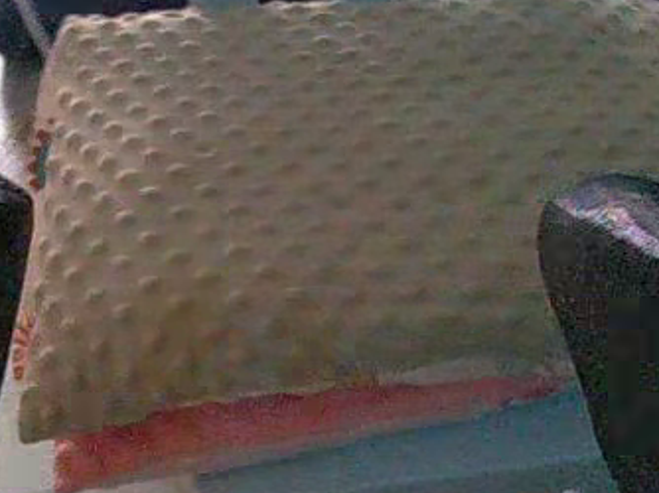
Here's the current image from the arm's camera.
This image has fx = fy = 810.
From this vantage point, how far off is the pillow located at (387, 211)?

I'd estimate 15.7 inches.

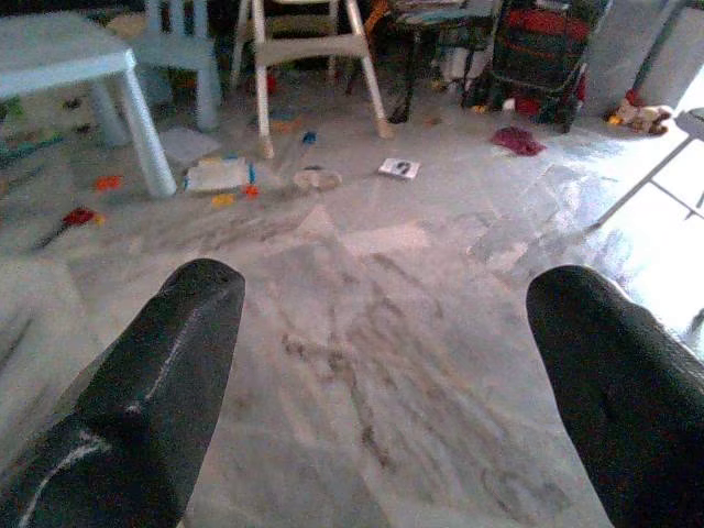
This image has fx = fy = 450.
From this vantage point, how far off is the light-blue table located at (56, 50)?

I'd estimate 44.8 inches.

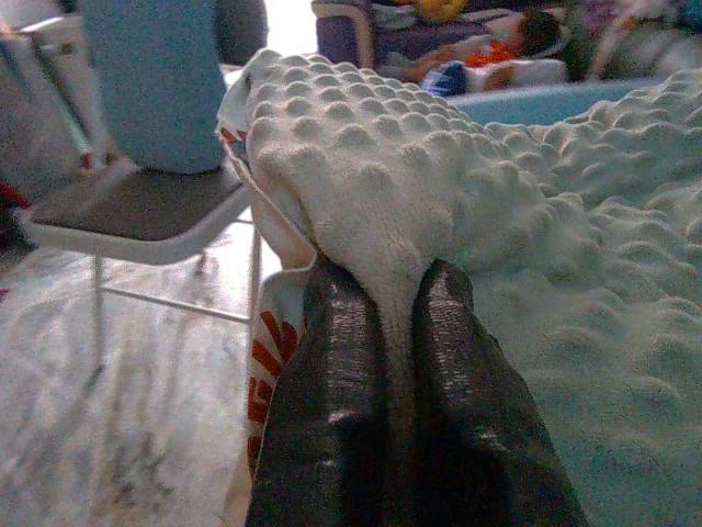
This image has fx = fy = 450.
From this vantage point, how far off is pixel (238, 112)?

I'd estimate 6.7 inches.

